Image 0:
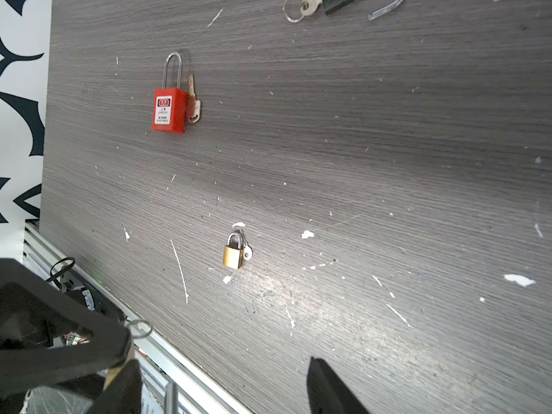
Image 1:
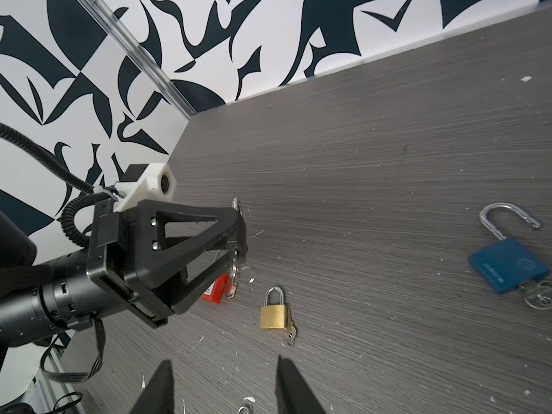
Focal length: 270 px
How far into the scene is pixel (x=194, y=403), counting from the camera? ~0.344 metres
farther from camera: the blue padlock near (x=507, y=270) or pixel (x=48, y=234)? pixel (x=48, y=234)
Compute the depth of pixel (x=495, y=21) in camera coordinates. ~0.448 metres
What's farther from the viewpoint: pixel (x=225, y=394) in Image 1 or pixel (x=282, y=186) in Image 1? pixel (x=282, y=186) in Image 1
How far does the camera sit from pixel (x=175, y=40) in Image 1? ~0.682 metres
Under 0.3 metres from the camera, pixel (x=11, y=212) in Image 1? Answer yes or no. no
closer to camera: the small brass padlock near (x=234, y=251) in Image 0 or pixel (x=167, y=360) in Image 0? the small brass padlock near (x=234, y=251) in Image 0
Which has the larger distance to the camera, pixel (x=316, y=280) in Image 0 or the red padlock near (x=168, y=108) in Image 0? the red padlock near (x=168, y=108) in Image 0
